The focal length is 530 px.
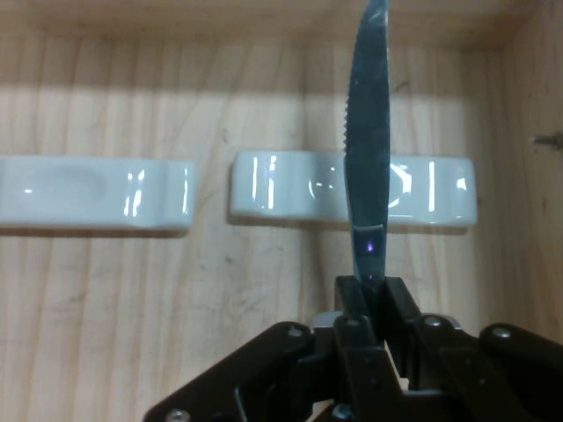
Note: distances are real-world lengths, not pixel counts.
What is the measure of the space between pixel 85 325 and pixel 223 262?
6.5 cm

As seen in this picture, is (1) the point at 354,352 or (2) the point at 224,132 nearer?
(1) the point at 354,352

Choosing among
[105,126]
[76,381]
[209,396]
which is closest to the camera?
[209,396]

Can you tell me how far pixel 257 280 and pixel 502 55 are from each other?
16.7 cm

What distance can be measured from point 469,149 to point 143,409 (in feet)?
0.620

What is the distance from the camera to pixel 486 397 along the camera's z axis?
0.099 metres

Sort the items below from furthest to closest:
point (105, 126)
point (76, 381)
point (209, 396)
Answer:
point (105, 126) → point (76, 381) → point (209, 396)

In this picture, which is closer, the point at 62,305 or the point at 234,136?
the point at 62,305

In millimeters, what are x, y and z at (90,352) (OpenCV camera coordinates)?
(-82, 61, 229)

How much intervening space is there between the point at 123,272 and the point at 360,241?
0.115 m

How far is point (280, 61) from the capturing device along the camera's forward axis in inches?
10.48

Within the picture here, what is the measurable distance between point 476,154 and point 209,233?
0.133m

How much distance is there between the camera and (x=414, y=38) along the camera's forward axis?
26.2cm

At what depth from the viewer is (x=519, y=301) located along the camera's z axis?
0.240 m

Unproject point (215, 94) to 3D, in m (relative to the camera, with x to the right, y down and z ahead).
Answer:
(-0.032, -0.057, 0.260)

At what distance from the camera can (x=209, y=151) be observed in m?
0.253

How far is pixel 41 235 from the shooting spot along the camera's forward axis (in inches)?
9.47

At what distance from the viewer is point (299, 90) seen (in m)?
0.263

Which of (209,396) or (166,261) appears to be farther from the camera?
(166,261)

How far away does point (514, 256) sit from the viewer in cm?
24.5

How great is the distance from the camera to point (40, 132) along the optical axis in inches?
9.91

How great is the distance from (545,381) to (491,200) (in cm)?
14.4

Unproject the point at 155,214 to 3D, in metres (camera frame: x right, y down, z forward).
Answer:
(-0.056, 0.002, 0.236)
